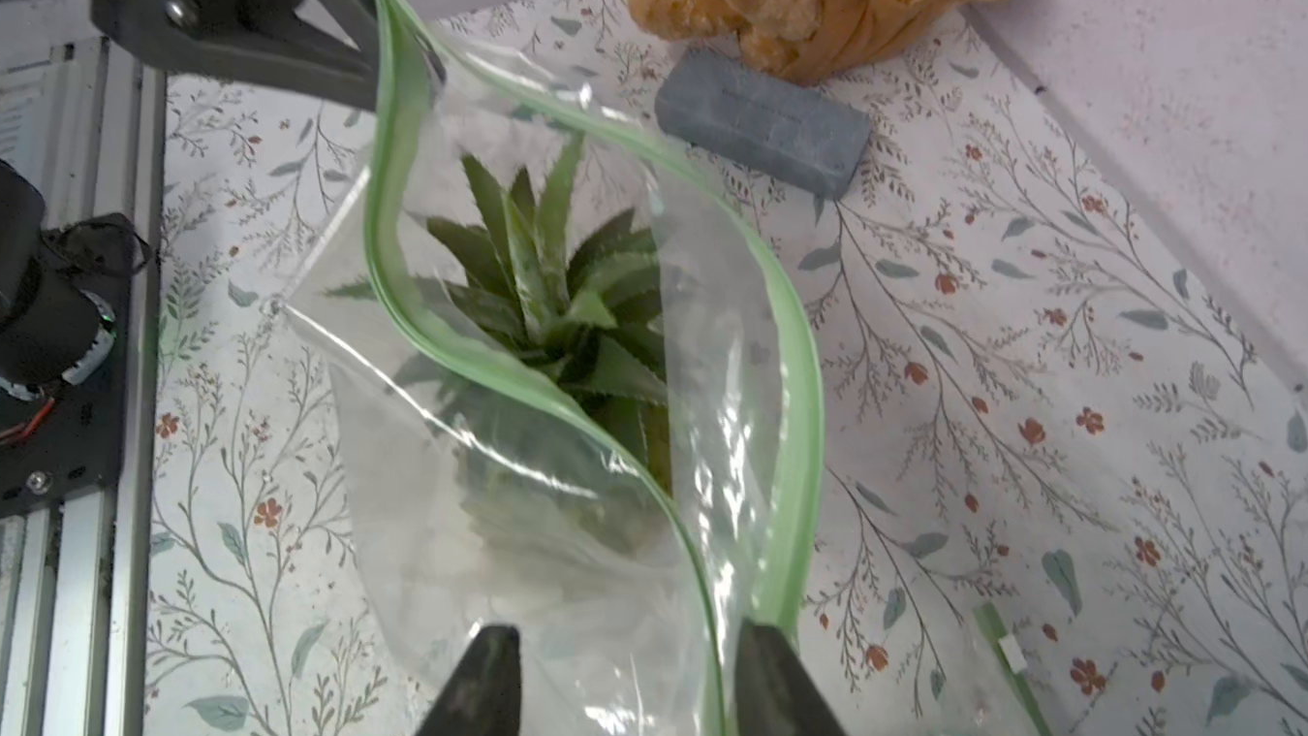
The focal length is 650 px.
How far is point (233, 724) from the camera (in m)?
0.333
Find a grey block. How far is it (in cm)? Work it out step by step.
Location: (763, 134)
Endpoints: (663, 82), (860, 161)
Size in the image = √((860 − 663)² + (161 − 82)²) = 212 px
Real size ≈ 16.3 cm
Distance = focal length × real size ÷ size in the image = 650 × 16.3 ÷ 212 = 50.0 cm
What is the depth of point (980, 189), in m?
0.514
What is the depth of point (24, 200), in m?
0.355
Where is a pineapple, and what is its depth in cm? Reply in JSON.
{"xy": [562, 301], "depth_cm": 20.1}
